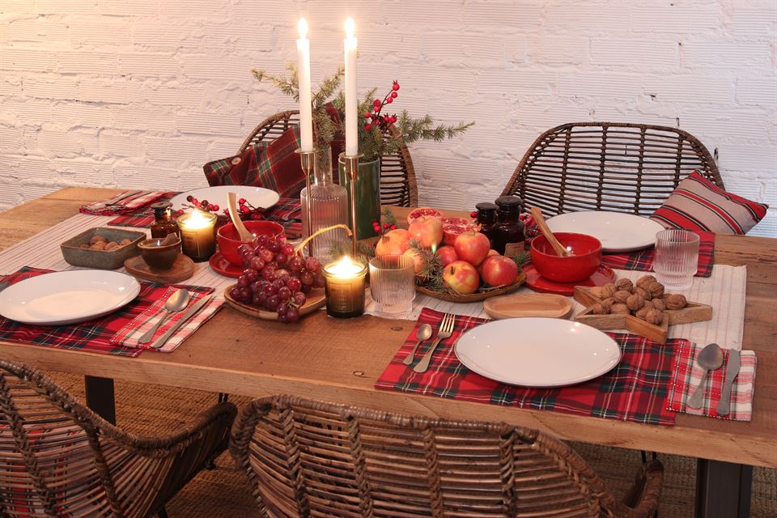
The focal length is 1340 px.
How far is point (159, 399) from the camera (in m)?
3.657
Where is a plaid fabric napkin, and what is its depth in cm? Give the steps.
Location: (586, 397)
Edge pixels: (387, 368), (666, 388)
Apparent size = √((666 - 387)² + (388 - 368)²) = 280 px
True size ≈ 46.5 cm
Distance = focal length × true size / apparent size = 1340 × 46.5 / 280 = 222.5 cm
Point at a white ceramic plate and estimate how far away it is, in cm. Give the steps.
Location: (537, 351)
Edge pixels: (456, 348), (619, 354)
Apparent size = √((619 - 456)² + (354 - 348)²) = 163 px
True size ≈ 28.3 cm
Distance = focal length × true size / apparent size = 1340 × 28.3 / 163 = 232.7 cm
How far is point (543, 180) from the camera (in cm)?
346.5
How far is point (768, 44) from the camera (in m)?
3.519
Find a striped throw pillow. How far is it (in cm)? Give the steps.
Location: (708, 208)
Edge pixels: (656, 209), (766, 214)
Apparent size = √((766 - 656)² + (214 - 209)²) = 110 px
True size ≈ 25.0 cm
Distance = focal length × true size / apparent size = 1340 × 25.0 / 110 = 304.5 cm
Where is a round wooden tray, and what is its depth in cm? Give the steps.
Location: (475, 295)
Edge pixels: (416, 292), (523, 282)
Apparent size = √((523 - 416)² + (292 - 282)²) = 107 px
True size ≈ 20.3 cm
Distance = focal length × true size / apparent size = 1340 × 20.3 / 107 = 254.2 cm
